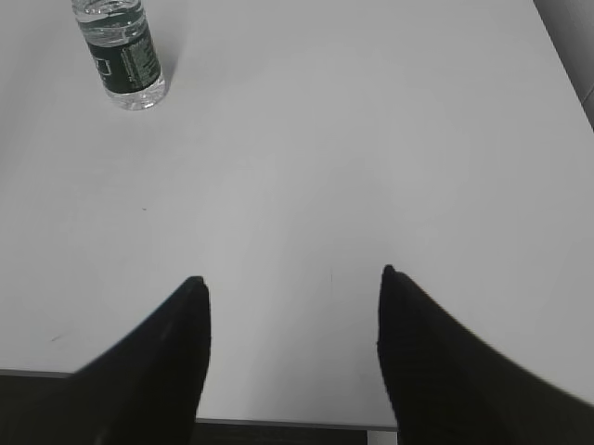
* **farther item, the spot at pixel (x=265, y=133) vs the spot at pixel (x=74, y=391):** spot at pixel (x=265, y=133)
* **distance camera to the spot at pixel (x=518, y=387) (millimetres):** 70
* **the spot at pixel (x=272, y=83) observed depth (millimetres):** 492
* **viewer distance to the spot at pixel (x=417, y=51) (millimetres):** 522
